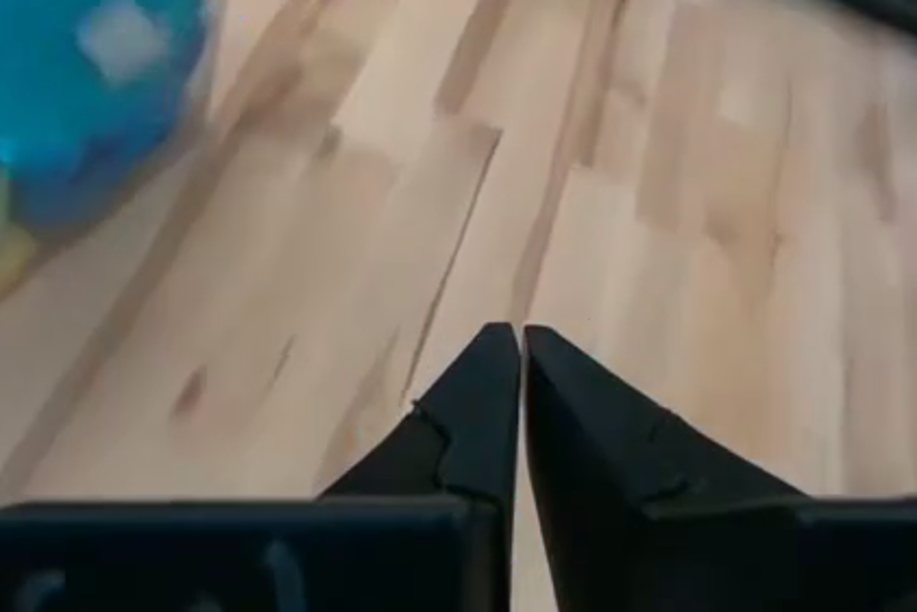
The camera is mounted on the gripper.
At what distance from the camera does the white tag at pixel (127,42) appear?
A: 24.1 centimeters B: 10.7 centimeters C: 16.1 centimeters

A: 24.1 centimeters

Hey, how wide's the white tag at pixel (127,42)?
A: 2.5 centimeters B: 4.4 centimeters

A: 2.5 centimeters

